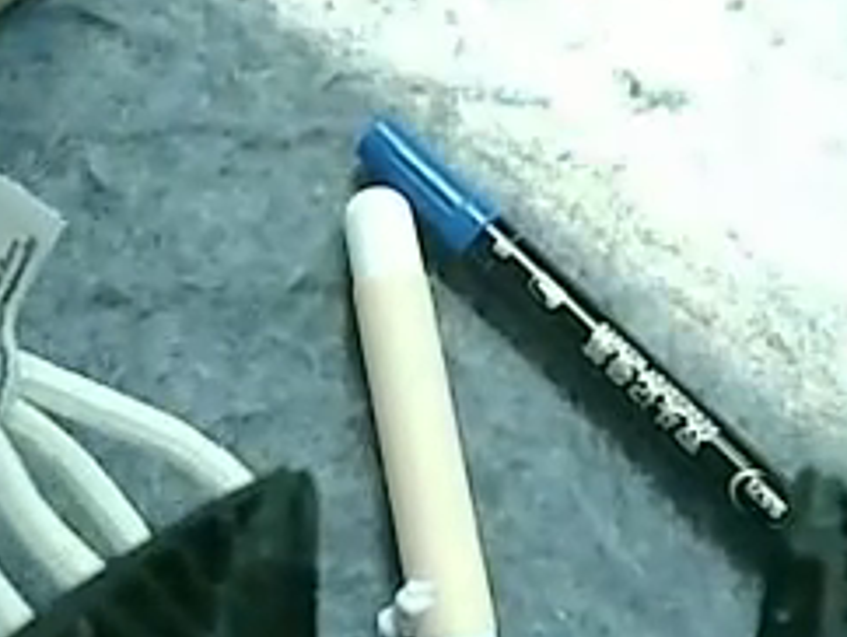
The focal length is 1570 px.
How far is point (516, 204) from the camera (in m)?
0.26
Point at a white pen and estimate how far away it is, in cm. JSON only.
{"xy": [439, 607], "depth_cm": 22.4}
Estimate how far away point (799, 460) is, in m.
0.24
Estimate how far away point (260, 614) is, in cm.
11.5
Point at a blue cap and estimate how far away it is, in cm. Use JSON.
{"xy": [453, 211], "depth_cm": 24.7}
